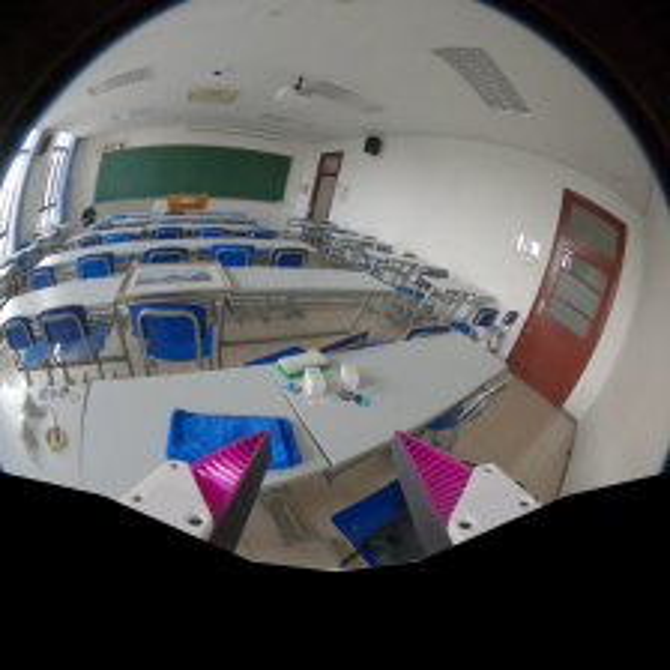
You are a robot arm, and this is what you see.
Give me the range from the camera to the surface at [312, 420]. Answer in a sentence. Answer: The range from the camera to the surface at [312, 420] is 66 cm.
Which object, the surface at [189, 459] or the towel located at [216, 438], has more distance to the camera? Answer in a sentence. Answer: Checking the surface at [189, 459] against the towel located at [216, 438], the farther from the camera turns out to be the towel located at [216, 438].
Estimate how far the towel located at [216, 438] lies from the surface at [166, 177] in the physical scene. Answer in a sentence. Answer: The actual distance between the surface at [166, 177] and the towel located at [216, 438] is close to 701 cm.
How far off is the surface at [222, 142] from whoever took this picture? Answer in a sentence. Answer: From the viewpoint of this photo, the surface at [222, 142] is 494 cm away.
